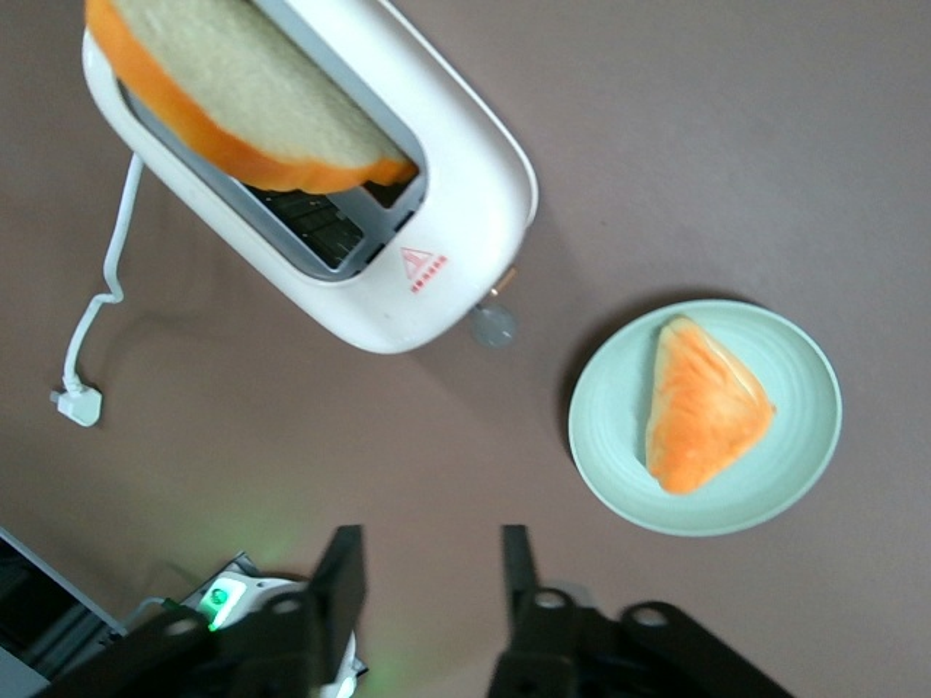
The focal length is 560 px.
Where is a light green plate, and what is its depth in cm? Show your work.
Pixel: (608, 410)
Edge pixels: (569, 418), (841, 418)
Span in the image = 841 - 569 = 272 px
Real span ~ 20.6 cm
Distance from the camera = focal length * real span / span in the image = 560 * 20.6 / 272 = 42.4 cm
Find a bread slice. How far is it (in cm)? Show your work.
Pixel: (713, 410)
Edge pixels: (646, 449), (736, 359)
Span in the image = sqrt((736 - 646)**2 + (449 - 359)**2) = 127 px
Real span ~ 9.7 cm
Distance from the camera = focal length * real span / span in the image = 560 * 9.7 / 127 = 42.8 cm
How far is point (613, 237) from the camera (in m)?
0.417
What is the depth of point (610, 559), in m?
0.512
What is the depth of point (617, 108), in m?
0.387
